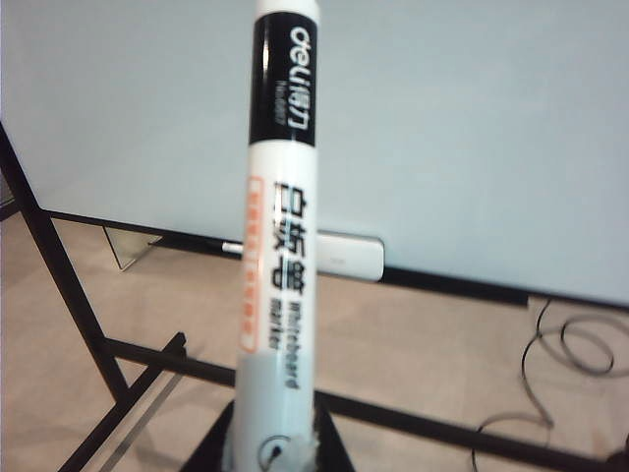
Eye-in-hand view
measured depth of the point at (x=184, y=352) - 1.46 m.
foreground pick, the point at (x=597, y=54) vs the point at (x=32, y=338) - The point at (x=597, y=54).
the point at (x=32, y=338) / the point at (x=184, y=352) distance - 0.61 m.
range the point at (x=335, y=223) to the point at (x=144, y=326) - 1.22 m.
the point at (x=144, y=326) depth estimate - 1.61 m.
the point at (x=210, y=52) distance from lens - 0.57 m.
